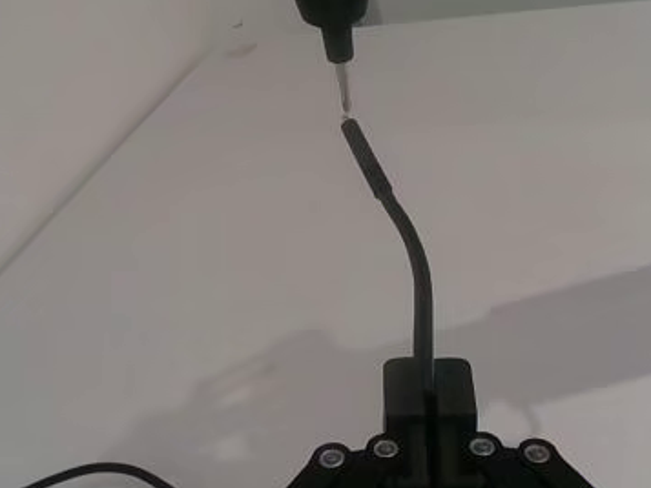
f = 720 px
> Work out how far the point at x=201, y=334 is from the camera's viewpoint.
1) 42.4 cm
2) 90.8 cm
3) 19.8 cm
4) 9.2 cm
1) 42.4 cm
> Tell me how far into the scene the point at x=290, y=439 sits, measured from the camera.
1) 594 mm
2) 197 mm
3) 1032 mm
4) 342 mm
4) 342 mm
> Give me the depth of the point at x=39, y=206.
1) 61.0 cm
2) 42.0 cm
1) 61.0 cm
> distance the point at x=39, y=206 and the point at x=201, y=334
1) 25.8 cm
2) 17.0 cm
1) 25.8 cm
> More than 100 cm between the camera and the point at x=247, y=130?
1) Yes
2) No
2) No
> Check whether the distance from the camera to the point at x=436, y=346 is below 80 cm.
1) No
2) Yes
2) Yes
